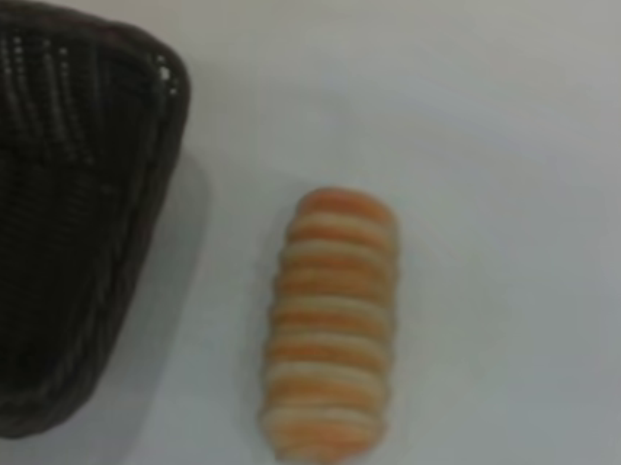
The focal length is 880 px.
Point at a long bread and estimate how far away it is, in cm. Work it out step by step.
Pixel: (329, 343)
Endpoints: (269, 321), (394, 333)
Apparent span = √((394 − 269)² + (333 − 321)²) = 126 px
Physical span ≈ 6.1 cm
Depth = focal length × physical span ÷ apparent span = 880 × 6.1 ÷ 126 = 42.6 cm
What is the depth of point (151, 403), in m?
0.439
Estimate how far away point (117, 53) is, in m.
0.391
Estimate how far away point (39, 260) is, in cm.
44.9
